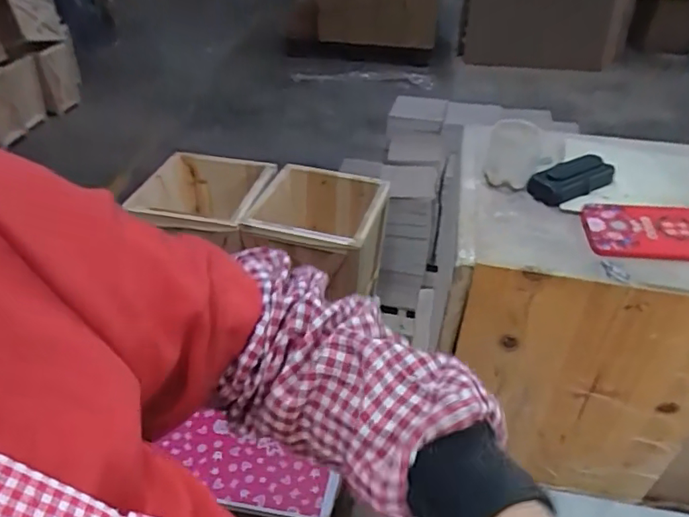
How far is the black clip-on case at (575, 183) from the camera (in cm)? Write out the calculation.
Edges: (532, 197), (610, 164)
Real span ~ 10.1 cm
Apparent span = sqrt((610 - 532)**2 + (197 - 164)**2) = 85 px
Focal length ~ 530 px
Depth = focal length * real span / apparent span = 530 * 10.1 / 85 = 63.0 cm
